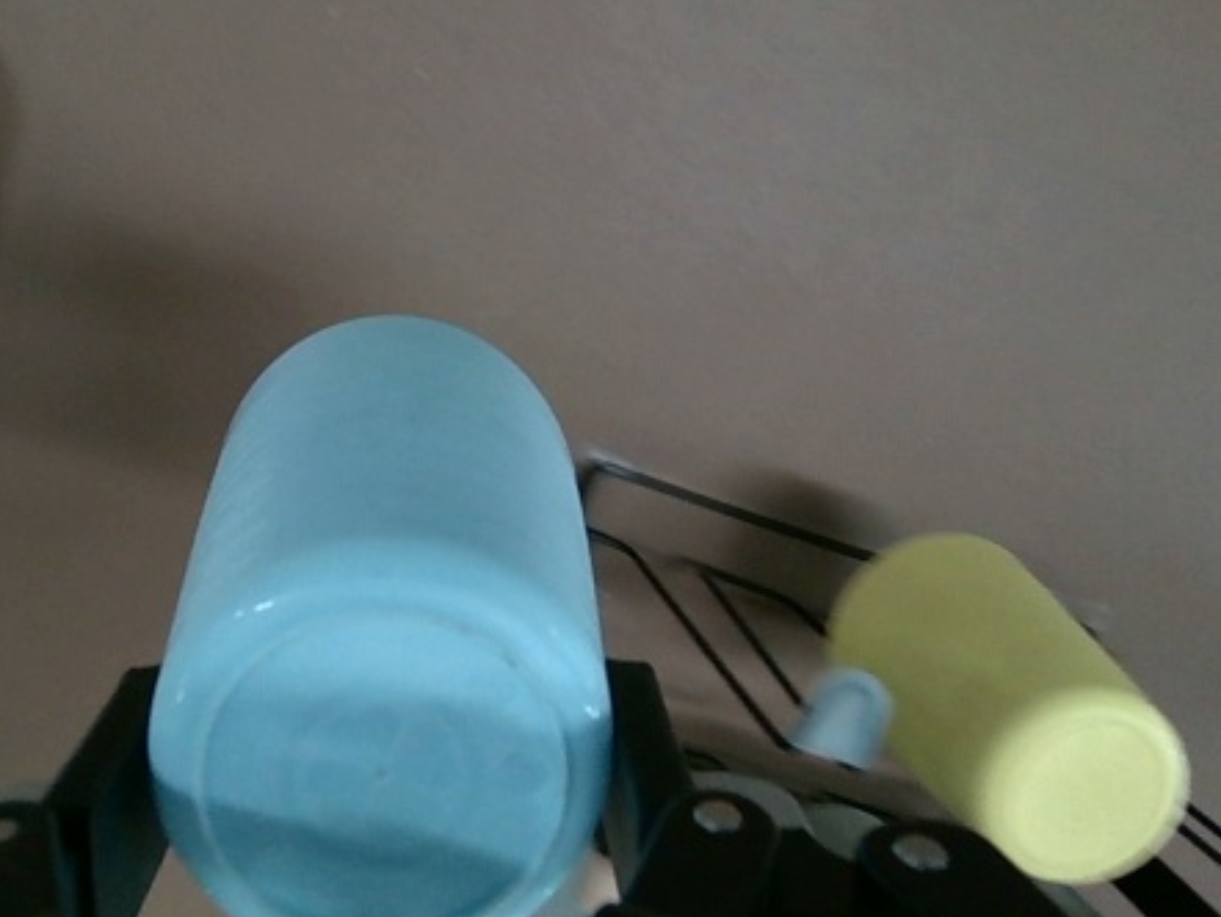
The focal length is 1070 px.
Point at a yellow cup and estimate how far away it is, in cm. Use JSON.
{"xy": [1031, 736], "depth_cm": 27.0}
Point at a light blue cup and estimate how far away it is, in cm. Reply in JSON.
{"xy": [379, 716], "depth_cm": 12.3}
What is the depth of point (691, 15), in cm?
39.5
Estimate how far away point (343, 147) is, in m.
0.393
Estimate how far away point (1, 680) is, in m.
0.416
